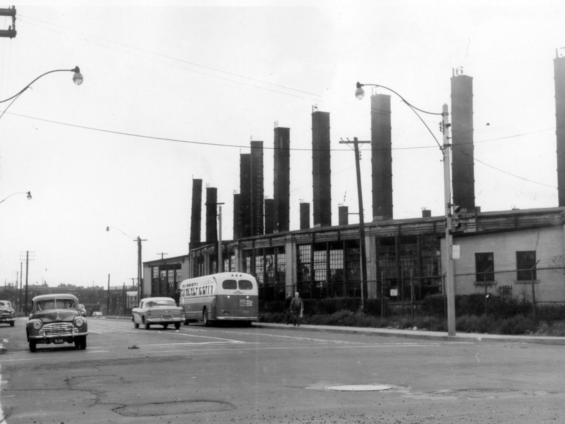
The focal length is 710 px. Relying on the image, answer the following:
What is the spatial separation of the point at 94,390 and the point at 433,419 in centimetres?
599

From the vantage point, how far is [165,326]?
38.9m

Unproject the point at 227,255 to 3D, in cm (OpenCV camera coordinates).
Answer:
(-510, 403, 6595)

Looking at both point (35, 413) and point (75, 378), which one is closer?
point (35, 413)

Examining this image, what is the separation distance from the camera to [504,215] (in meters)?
46.6

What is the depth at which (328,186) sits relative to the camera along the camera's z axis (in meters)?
61.8

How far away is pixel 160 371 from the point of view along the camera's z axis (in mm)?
14426

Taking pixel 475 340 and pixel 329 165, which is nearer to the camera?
pixel 475 340

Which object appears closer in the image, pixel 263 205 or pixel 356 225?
pixel 356 225

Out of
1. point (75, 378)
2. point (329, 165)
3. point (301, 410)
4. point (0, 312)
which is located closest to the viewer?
point (301, 410)

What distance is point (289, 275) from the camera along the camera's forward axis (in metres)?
55.8

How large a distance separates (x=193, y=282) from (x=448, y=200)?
944 inches

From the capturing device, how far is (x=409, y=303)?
4206 centimetres

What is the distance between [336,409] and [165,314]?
29.4m

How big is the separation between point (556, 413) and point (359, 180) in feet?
105

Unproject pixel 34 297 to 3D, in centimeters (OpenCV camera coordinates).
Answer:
(-805, 279, 2294)

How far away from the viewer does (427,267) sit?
4771 cm

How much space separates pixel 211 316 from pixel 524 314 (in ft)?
61.5

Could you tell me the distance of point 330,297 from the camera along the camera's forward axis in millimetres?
51577

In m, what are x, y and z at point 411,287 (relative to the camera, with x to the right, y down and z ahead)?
(5.97, 3.48, 32.85)

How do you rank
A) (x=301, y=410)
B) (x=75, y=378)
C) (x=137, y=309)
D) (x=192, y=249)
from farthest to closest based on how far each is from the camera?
(x=192, y=249) > (x=137, y=309) > (x=75, y=378) > (x=301, y=410)

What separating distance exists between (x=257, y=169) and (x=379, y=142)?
54.0 feet

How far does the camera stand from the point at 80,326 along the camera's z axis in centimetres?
2190
